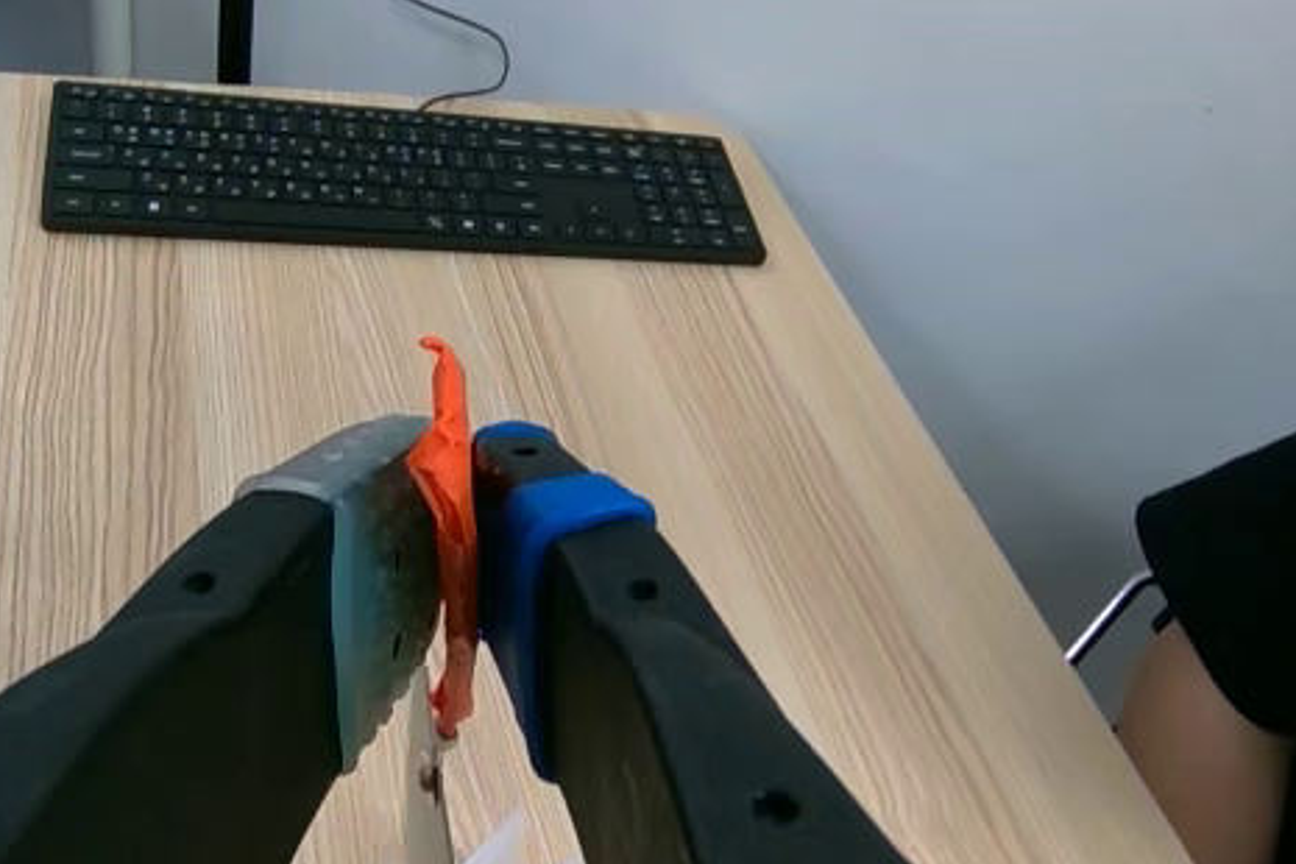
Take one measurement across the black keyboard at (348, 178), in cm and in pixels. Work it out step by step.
Real span ≈ 41.2 cm
Opposite edges: (48, 155), (748, 209)
Span in pixels = √((748 - 48)² + (209 - 155)²) = 702 px
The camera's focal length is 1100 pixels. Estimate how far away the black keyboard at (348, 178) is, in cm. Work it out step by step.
Distance from the camera = focal length × real span / span in pixels = 1100 × 41.2 / 702 = 64.6 cm
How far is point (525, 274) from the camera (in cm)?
62.9
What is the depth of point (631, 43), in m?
0.79
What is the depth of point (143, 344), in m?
0.52
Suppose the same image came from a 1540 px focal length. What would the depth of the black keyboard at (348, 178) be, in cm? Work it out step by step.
Distance from the camera = focal length × real span / span in pixels = 1540 × 41.2 / 702 = 90.4 cm
